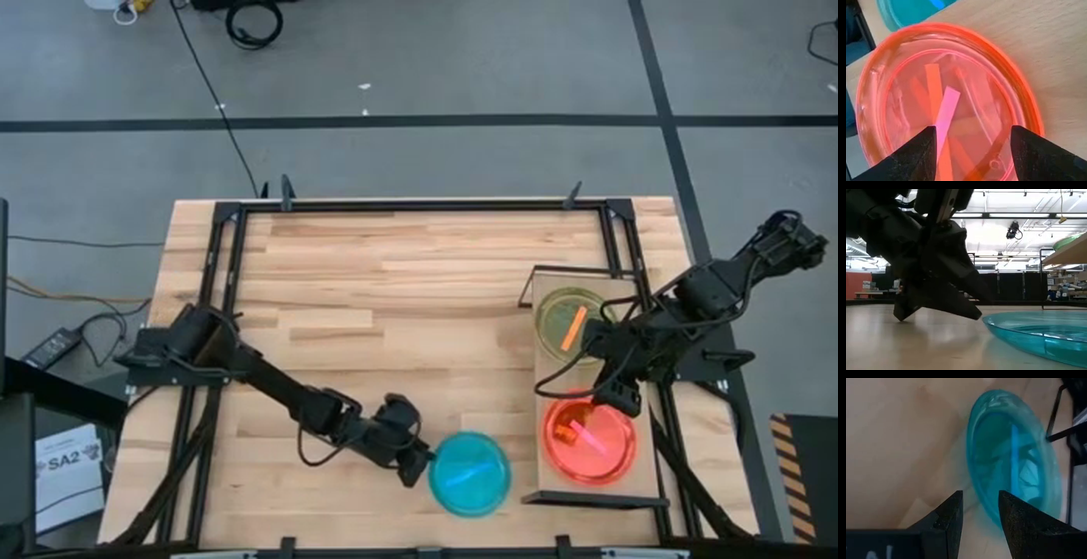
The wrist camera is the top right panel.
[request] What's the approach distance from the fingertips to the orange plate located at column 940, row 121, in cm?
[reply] 6.6 cm.
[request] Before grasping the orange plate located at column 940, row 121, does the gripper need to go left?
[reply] Yes.
